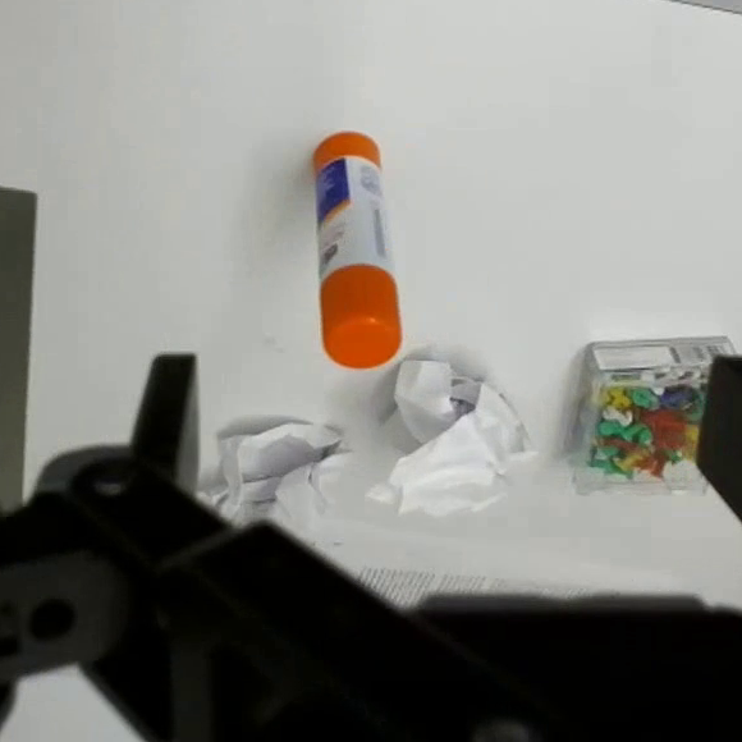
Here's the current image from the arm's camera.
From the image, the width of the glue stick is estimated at 25 millimetres.
